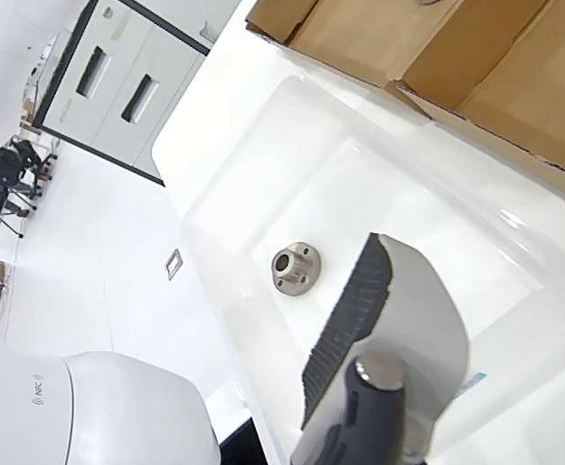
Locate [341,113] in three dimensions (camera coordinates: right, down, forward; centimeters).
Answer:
(5.8, -13.1, 50.2)

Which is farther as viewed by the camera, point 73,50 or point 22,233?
point 22,233

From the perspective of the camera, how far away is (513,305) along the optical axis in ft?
1.053

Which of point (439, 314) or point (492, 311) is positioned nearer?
point (439, 314)

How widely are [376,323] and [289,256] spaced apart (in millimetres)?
357

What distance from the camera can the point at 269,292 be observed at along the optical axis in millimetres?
485

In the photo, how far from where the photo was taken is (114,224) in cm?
296.7

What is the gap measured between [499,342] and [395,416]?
0.272 metres

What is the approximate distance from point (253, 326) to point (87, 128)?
831 mm

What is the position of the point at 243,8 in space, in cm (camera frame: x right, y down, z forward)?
(-7.3, -40.2, 77.3)

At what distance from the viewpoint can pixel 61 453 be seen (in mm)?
365

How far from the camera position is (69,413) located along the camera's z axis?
393 mm

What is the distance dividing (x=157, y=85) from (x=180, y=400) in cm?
80.7

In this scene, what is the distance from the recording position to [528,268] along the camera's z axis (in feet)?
1.064

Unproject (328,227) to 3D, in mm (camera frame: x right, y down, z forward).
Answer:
(39, -6, 456)

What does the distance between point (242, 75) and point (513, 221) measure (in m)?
0.496

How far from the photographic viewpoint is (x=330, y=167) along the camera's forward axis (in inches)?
19.13

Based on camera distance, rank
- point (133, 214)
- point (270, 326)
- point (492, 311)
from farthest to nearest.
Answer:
point (133, 214) → point (270, 326) → point (492, 311)

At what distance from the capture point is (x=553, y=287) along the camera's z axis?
31.0cm

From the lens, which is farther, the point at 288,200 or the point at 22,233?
the point at 22,233

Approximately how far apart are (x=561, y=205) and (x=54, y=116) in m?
0.972

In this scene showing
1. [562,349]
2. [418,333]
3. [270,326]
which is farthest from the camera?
[270,326]

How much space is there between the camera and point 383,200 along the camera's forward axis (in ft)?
1.390
